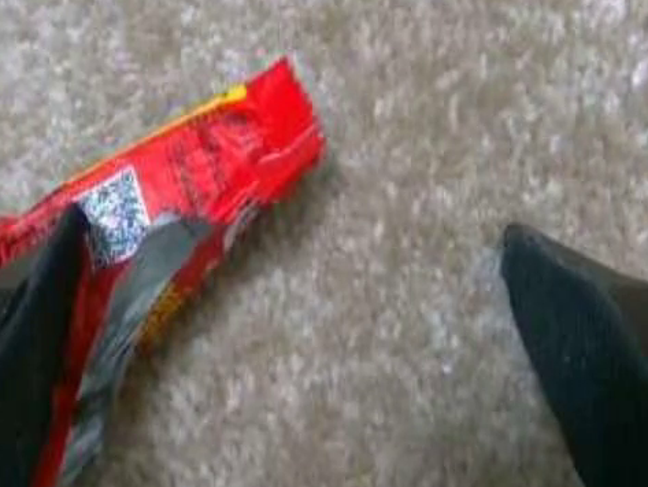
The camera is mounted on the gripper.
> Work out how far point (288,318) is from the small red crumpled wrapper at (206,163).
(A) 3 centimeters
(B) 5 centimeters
(A)
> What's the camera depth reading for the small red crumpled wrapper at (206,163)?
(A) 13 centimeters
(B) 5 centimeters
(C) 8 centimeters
(A)
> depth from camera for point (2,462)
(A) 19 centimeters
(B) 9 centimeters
(B)
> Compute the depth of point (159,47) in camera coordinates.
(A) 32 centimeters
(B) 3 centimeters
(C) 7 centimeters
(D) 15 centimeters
(D)
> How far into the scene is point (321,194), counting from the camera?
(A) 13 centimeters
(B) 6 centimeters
(A)
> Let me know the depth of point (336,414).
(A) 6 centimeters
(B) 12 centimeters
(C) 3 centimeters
(B)
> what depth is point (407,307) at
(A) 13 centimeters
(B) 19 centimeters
(A)
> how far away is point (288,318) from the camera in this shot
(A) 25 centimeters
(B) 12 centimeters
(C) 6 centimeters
(B)
